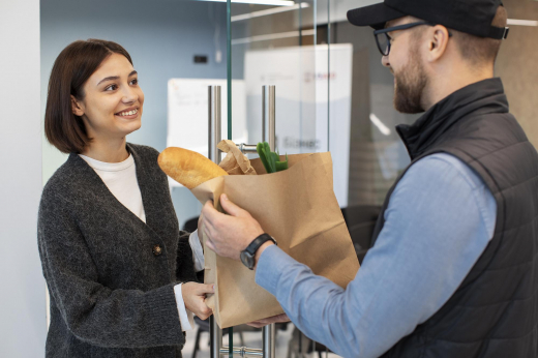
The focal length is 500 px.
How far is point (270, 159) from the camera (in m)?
1.07
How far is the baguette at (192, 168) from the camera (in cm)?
102.0
